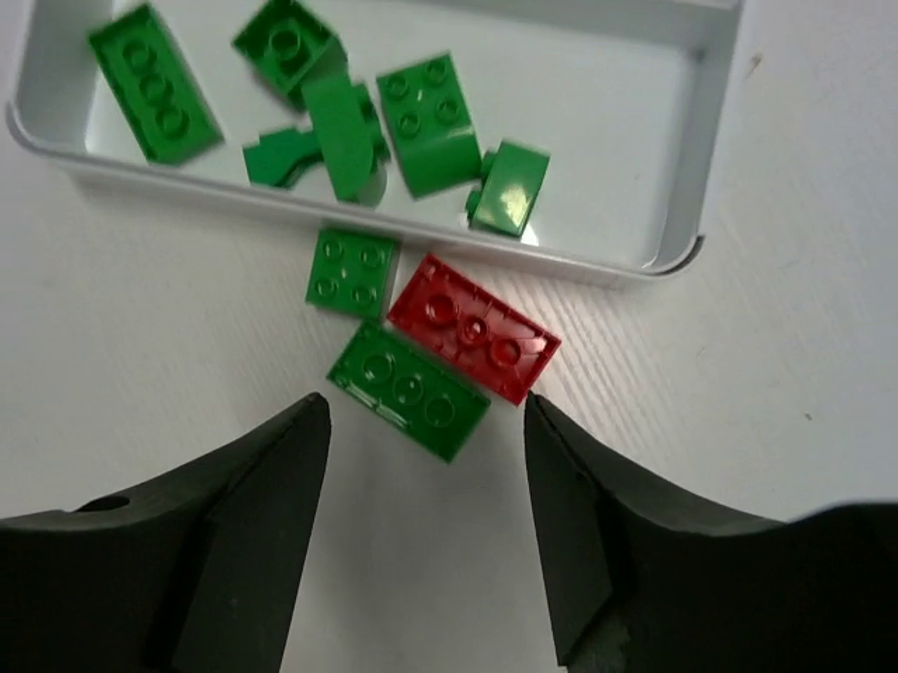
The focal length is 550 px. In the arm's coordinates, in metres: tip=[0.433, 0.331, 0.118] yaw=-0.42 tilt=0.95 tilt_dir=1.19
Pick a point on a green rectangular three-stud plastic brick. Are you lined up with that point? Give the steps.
Green rectangular three-stud plastic brick: at (407, 389)
Spot straight below the gripper: (444, 395)
Gap right in the image ≈ -0.016 m
Gap up in the image ≈ 0.003 m
Image right, in the arm's axes = (cos(yaw), sin(yaw)) = (cos(-0.42), sin(-0.42)) = (0.913, -0.408)
Image up, in the arm's axes = (-sin(yaw), cos(yaw)) = (0.408, 0.913)
Move = gap right × image right + gap up × image up = -0.016 × (0.913, -0.408) + 0.003 × (0.408, 0.913) = (-0.013, 0.009) m
Goal = tip + move = (0.433, 0.331) + (-0.013, 0.009) = (0.420, 0.340) m
Length of the move = √((-0.013)² + 0.009²) = 0.016 m
Lined up (within 0.02 m)? 0.016 < 0.02, so yes
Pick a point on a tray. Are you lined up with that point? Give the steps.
Tray: at (619, 87)
Spot straight below the gripper: (444, 395)
Gap right in the image ≈ 0.073 m
Gap up in the image ≈ 0.130 m
Image right, in the arm's axes = (cos(yaw), sin(yaw)) = (cos(-0.42), sin(-0.42)) = (0.913, -0.408)
Image up, in the arm's axes = (-sin(yaw), cos(yaw)) = (0.408, 0.913)
Move = gap right × image right + gap up × image up = 0.073 × (0.913, -0.408) + 0.130 × (0.408, 0.913) = (0.120, 0.089) m
Goal = tip + move = (0.433, 0.331) + (0.120, 0.089) = (0.553, 0.420) m
Length of the move = √(0.120² + 0.089²) = 0.149 m
Lined up (within 0.02 m)? 0.149 ≥ 0.02, so no
